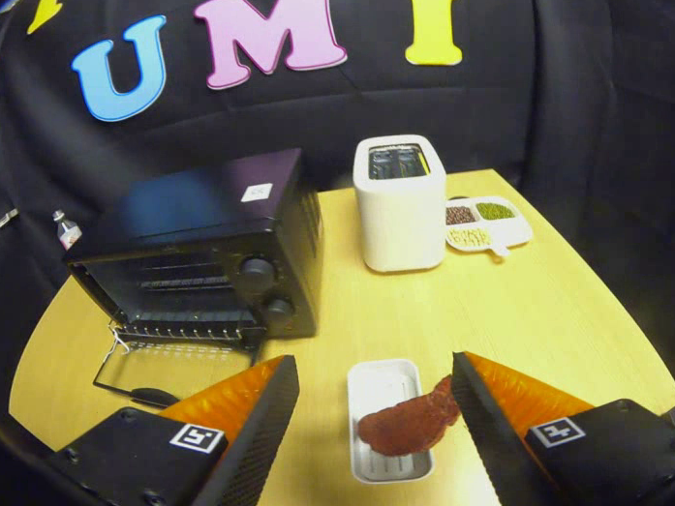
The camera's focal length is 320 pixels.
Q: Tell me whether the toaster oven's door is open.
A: Yes, it's open.
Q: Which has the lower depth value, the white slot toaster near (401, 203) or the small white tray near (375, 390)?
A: the small white tray
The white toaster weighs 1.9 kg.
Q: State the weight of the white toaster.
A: 1.9 kg
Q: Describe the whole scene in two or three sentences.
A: A light wooden table holds a black toaster oven with its door open, a white toaster, a divided white dish of small grain-like pieces, and a white tray with a brown, meat-like item. Black and orange gripper fingers come in from the bottom of the view. Behind the table hangs a black cloth with colourful letters on it.
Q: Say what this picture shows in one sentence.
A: A two-fingered gripper reaches toward a brown, meat-like item on a small white tray, with a black toaster oven and a white toaster on the table behind it.
